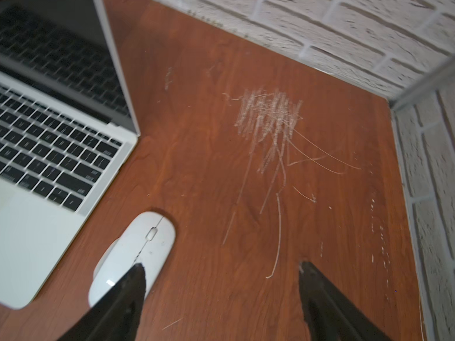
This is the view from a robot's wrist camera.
the laptop vertical misalignment, end effector frame: Up 9 millimeters
hand lateral shift for the laptop: Left 250 millimeters
required lateral move for the white mouse: Left
